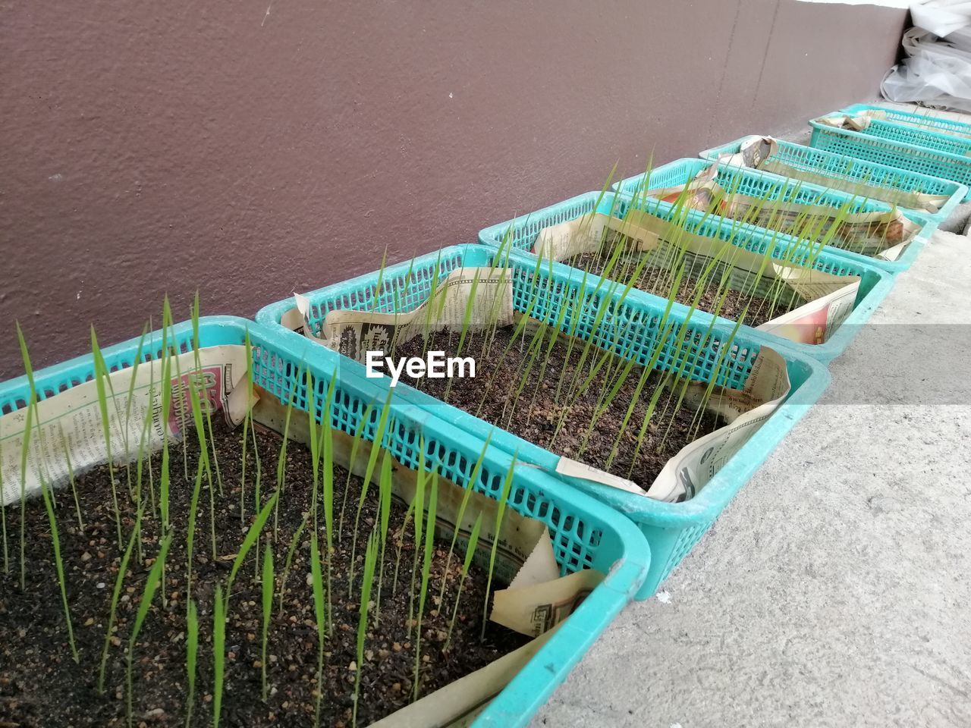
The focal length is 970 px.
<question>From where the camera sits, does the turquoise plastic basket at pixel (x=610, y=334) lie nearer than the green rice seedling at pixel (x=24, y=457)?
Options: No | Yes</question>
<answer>No</answer>
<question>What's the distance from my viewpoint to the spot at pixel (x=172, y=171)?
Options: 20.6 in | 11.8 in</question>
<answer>20.6 in</answer>
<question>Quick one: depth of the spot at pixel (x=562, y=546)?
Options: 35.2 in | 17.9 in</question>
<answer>17.9 in</answer>
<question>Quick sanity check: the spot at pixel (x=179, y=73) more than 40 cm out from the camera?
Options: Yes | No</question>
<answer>Yes</answer>
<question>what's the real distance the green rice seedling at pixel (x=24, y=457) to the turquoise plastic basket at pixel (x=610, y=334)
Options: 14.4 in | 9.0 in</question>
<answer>14.4 in</answer>
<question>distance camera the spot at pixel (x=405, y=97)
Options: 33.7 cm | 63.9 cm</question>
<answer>63.9 cm</answer>
